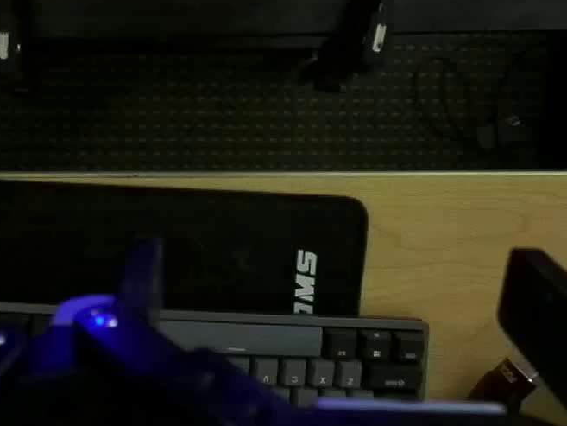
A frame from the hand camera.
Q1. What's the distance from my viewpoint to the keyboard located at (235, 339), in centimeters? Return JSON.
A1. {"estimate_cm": 41}

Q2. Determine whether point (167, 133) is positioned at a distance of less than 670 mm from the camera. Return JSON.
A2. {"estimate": false}

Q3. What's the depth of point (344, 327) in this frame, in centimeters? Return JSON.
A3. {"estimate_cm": 43}

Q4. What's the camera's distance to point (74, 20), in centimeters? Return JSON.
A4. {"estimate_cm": 43}

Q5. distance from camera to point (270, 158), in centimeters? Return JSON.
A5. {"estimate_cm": 126}

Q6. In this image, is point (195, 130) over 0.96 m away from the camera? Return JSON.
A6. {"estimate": true}

